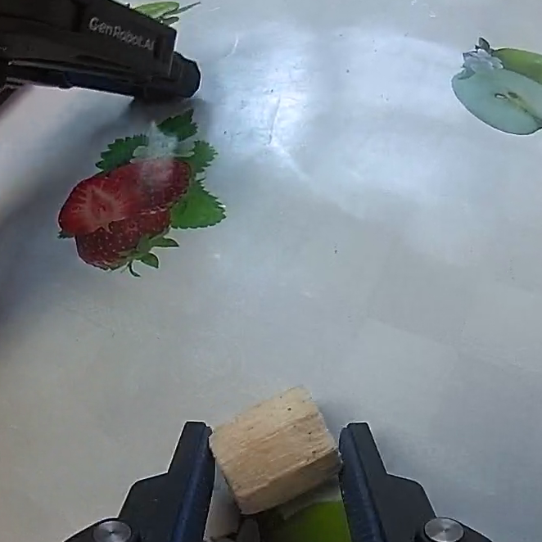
Question: Can you estimate how wide the pale wood block at (275, 451) actually is?
Answer: 1.0 inches

Question: I want to know how far the pale wood block at (275, 451) is from the camera.
Options: 4.3 inches | 7.5 inches
Answer: 4.3 inches

